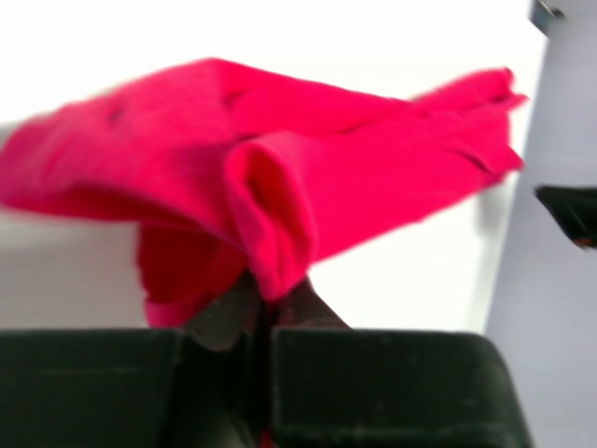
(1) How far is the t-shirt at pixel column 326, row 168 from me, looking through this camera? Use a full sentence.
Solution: From where the picture was taken, the t-shirt at pixel column 326, row 168 is about 29.5 centimeters away.
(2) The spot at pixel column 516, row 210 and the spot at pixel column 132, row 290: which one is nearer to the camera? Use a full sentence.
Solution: Of the spot at pixel column 516, row 210 and the spot at pixel column 132, row 290, the shallower in depth is the spot at pixel column 132, row 290.
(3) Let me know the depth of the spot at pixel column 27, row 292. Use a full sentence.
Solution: The camera's distance to the spot at pixel column 27, row 292 comes out to 18.3 centimeters.
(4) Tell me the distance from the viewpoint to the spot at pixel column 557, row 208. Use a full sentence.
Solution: The z-distance from the camera to the spot at pixel column 557, row 208 is 48.9 centimeters.
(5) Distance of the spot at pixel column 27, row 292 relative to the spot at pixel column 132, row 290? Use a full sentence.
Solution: The real-world distance between the spot at pixel column 132, row 290 and the spot at pixel column 27, row 292 is approximately 5.4 centimeters.
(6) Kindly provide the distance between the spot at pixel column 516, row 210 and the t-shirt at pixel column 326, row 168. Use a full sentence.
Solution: distance from the spot at pixel column 516, row 210 to the t-shirt at pixel column 326, row 168 is roughly 64.1 centimeters
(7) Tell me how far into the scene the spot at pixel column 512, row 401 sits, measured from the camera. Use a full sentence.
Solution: Relative to the camera, the spot at pixel column 512, row 401 sits at a depth of 3.1 centimeters.
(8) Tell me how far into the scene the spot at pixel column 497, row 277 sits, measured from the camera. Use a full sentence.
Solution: Relative to the camera, the spot at pixel column 497, row 277 sits at a depth of 80.1 centimeters.
